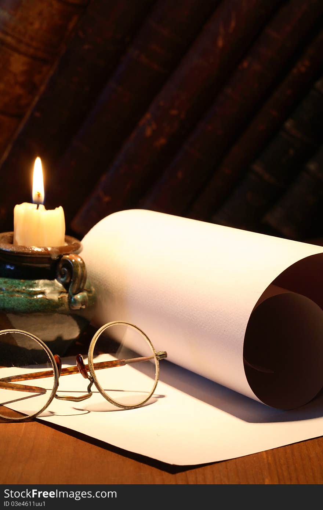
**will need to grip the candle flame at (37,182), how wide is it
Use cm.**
0.6 centimeters.

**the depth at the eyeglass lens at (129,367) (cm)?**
45.4 centimeters.

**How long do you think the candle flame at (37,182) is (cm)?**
2.6 centimeters.

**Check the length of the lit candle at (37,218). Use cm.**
4.8 centimeters.

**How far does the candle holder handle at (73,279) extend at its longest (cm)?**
3.0 centimeters.

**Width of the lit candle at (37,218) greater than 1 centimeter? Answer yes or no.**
Yes.

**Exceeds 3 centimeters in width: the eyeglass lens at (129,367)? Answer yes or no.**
Yes.

